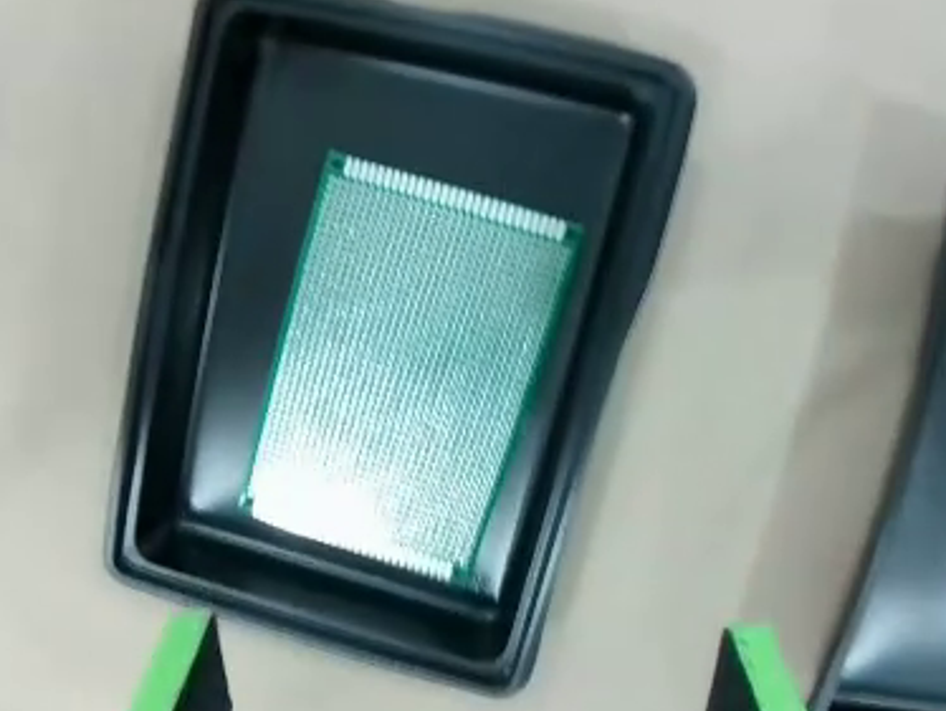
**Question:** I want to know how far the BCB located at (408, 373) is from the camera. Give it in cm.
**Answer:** Looks like 27.7 cm.

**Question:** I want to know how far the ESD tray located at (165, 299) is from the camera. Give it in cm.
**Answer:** Looks like 25.4 cm.

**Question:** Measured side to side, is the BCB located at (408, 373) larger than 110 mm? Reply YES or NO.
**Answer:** NO

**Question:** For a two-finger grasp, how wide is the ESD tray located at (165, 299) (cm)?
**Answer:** My estimate is 13.5 cm.

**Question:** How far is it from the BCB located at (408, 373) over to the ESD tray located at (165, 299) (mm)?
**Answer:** Somewhere around 77 mm.

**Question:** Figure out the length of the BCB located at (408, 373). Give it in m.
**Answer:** around 0.122 m

